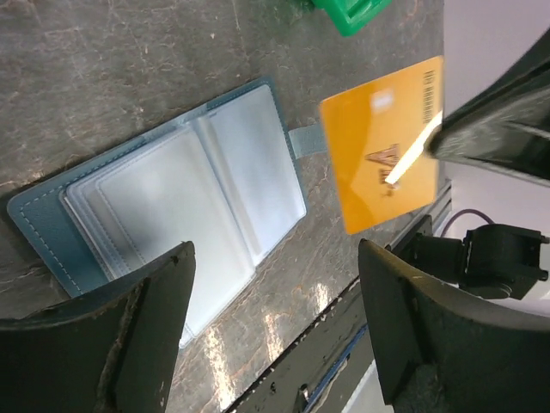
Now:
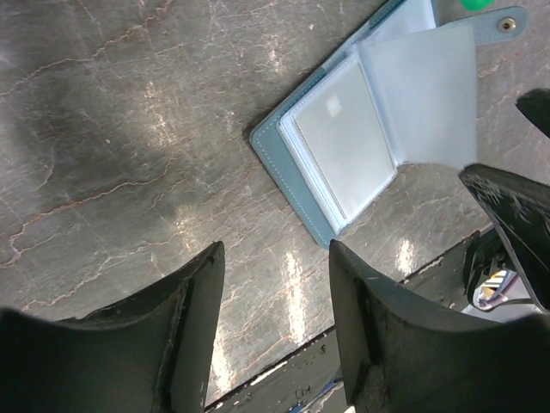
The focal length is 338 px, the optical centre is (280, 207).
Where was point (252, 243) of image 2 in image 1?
hidden
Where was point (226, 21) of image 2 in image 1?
[126, 14]
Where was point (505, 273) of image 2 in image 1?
hidden
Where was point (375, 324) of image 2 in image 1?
on the gripper
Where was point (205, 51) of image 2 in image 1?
[106, 40]
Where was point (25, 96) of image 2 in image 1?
out of view
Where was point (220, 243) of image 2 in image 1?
moved
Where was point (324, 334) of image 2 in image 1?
[271, 368]
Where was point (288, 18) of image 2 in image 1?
[189, 24]
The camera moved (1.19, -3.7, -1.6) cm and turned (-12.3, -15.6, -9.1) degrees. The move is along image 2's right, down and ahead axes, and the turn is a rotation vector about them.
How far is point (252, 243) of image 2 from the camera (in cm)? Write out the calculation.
Match in image 1: hidden, so can't triangulate
Depth ~ 19.8 cm
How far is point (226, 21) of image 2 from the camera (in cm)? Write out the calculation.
Match in image 1: (126, 14)
Lens distortion: small
Corrected for the turn = (126, 14) rotated by (12.3, 15.6, 9.1) degrees = (251, -95)
Parallax in y = -95 - 21 = -116 px
Pixels from centre = -95 - 207 = -302 px
Depth = (focal length * move down - pixels from centre * move ahead) / parallax = (338 * (-3.7) - (-302) * (-1.6)) / (-116) = (-1250.6 - 483.2) / (-116) = -1733.8 / (-116) = 14.9 cm
